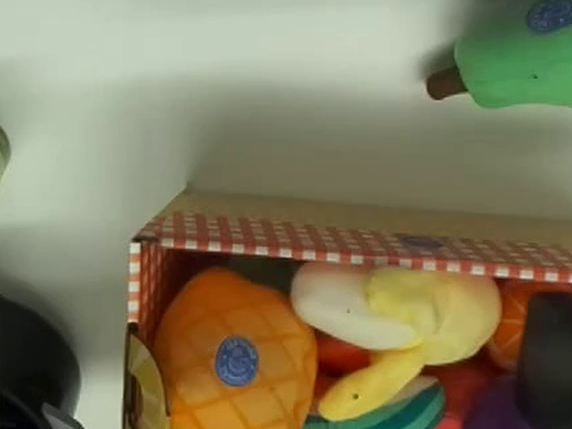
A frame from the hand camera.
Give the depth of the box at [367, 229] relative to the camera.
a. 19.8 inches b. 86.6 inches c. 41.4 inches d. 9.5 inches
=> a. 19.8 inches
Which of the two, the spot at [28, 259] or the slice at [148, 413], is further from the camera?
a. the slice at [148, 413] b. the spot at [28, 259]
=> b. the spot at [28, 259]
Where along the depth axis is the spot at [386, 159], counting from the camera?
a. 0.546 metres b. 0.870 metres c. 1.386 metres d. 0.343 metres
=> a. 0.546 metres
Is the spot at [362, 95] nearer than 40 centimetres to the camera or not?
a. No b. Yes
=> a. No
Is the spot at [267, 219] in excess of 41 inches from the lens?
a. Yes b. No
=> b. No
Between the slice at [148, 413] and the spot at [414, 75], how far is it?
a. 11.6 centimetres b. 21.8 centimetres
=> b. 21.8 centimetres
